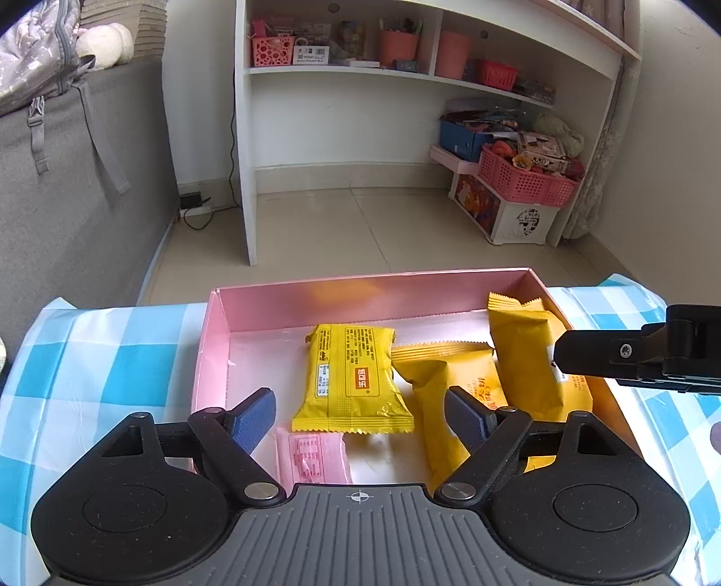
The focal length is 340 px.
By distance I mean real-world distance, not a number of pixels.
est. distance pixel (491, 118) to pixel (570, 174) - 12.0 in
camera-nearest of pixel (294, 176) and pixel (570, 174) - pixel (570, 174)
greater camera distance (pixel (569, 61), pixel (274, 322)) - pixel (569, 61)
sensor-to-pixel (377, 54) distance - 30.3 in
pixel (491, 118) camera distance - 35.0 in
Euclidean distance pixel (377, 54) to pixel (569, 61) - 24.7 in
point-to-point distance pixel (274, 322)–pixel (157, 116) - 31.5 in
